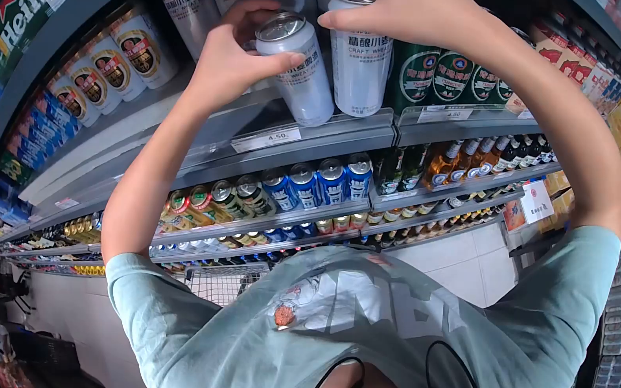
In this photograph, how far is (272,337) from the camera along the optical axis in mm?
221

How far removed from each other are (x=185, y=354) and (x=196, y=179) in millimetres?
267

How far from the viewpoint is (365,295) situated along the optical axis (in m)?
0.275

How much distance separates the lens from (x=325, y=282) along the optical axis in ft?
1.031

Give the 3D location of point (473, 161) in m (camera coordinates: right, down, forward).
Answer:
(0.457, -0.095, 0.562)

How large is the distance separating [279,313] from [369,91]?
0.932 ft

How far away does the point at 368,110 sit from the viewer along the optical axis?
0.282 metres

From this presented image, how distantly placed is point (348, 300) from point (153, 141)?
288 millimetres

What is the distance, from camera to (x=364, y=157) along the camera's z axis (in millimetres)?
534

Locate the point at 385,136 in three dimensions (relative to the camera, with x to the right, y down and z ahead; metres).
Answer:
(0.116, -0.090, 0.353)

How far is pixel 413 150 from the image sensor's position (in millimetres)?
495

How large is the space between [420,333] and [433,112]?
300 millimetres

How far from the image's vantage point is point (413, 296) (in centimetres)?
26.6

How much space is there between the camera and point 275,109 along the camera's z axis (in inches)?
15.76

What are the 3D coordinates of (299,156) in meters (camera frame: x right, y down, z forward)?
(-0.017, -0.057, 0.365)

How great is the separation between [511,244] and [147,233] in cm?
191.3

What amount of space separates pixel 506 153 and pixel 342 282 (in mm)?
638

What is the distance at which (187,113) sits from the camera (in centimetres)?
20.1
